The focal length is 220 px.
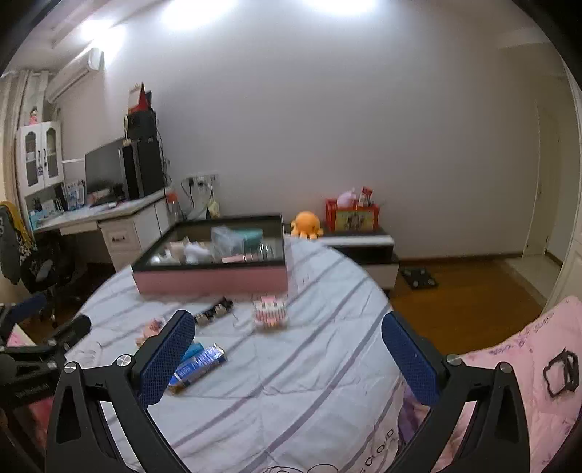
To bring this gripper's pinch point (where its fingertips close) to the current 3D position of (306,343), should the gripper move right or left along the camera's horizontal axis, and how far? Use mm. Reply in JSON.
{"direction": "right", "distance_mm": 23}

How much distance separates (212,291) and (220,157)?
1.279 m

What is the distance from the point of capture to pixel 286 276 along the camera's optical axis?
1.134 ft

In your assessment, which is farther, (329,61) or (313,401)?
(329,61)

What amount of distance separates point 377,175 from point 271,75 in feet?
3.281

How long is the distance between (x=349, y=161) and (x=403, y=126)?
0.514 m

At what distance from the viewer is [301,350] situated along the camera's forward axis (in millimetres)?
244

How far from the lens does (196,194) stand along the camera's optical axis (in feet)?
4.821

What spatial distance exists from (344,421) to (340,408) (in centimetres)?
1.5

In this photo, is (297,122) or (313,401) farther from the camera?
(297,122)

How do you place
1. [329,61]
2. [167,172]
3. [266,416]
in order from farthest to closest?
[167,172] > [329,61] > [266,416]

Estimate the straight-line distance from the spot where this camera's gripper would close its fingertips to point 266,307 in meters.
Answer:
0.164

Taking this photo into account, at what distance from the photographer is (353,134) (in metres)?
1.315

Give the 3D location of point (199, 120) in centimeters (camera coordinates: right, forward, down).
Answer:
(-58.9, 126.1, -87.0)

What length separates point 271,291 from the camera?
355 mm

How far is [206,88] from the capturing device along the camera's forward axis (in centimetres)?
116.2

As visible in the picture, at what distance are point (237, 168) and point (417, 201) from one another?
4.452 feet

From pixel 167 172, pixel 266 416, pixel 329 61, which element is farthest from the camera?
pixel 167 172

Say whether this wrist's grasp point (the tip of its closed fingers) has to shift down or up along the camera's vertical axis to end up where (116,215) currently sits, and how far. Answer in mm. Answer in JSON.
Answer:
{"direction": "up", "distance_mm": 227}

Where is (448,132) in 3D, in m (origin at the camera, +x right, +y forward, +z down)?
(1.271, 1.243, -0.914)

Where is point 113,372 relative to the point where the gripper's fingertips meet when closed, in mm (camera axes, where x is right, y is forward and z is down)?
(-61, -77, 6)

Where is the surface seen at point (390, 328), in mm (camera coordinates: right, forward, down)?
(50, 95, 38)

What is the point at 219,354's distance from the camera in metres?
0.230

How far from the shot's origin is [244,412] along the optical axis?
0.170 metres

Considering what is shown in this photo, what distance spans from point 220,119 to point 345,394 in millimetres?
1557

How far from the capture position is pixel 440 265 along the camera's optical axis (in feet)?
5.537

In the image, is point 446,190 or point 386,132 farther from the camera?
point 446,190
